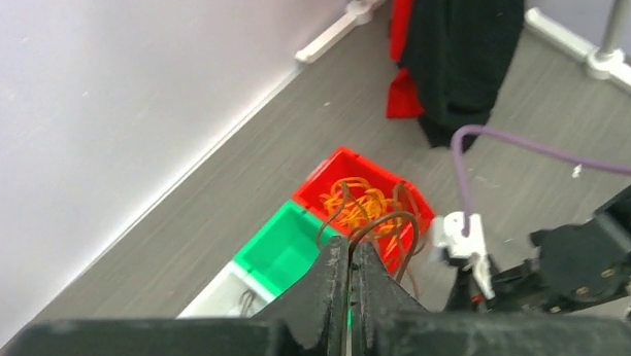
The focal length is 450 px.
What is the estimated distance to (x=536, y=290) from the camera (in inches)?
14.32

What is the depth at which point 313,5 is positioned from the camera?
91.8 cm

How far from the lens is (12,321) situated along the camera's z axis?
74.0 centimetres

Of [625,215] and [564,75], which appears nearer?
[625,215]

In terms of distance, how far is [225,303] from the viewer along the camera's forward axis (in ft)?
2.153

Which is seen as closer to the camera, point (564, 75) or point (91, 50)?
point (91, 50)

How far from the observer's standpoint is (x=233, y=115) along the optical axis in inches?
35.01

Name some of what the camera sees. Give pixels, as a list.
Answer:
- brown cable (411, 221)

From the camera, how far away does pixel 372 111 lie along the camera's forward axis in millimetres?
835

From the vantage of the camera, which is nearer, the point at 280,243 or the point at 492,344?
the point at 492,344

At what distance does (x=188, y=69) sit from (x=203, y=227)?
26.8cm

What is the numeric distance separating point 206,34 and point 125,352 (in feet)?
2.609

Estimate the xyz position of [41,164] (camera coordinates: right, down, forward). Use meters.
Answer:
(-0.387, -0.019, 0.667)

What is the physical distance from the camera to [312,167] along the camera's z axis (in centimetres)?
79.2

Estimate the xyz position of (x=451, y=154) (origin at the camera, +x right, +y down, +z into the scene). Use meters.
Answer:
(0.231, -0.039, 0.742)

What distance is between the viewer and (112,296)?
2.423ft

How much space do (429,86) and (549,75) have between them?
0.347m

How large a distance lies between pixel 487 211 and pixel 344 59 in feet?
1.460
